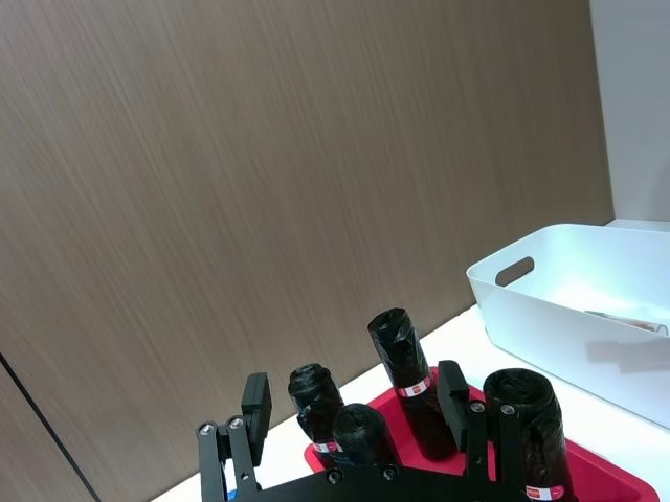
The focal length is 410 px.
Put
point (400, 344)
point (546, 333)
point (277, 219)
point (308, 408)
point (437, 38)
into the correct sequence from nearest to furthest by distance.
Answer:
1. point (308, 408)
2. point (400, 344)
3. point (546, 333)
4. point (277, 219)
5. point (437, 38)

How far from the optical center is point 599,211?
80.8cm

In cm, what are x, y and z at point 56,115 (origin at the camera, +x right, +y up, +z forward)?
(-29.0, 13.5, 42.3)

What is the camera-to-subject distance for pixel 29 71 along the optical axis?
0.41 meters

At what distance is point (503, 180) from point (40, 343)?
687 mm

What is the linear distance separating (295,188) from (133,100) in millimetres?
212

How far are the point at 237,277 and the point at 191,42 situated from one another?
0.28 metres

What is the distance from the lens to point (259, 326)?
546 millimetres

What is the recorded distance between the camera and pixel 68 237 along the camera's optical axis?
441 millimetres

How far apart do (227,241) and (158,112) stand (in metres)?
0.17

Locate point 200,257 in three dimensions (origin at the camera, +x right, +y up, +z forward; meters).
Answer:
(-0.166, -0.015, 0.503)

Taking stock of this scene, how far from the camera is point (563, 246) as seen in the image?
618 millimetres

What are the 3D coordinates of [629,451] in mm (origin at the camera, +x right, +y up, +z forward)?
(274, -192, 382)

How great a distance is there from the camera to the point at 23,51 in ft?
1.33

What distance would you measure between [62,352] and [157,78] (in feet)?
1.06

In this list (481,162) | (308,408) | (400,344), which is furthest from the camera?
(481,162)

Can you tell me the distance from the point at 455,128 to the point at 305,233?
29.4cm

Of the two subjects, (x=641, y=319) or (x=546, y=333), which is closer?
(x=546, y=333)

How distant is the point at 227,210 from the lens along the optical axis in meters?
0.51

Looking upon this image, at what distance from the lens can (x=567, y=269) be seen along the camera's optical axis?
2.045 ft

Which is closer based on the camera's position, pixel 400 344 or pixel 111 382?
pixel 400 344

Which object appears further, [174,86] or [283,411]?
[283,411]

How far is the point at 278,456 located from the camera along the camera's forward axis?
51.8 cm
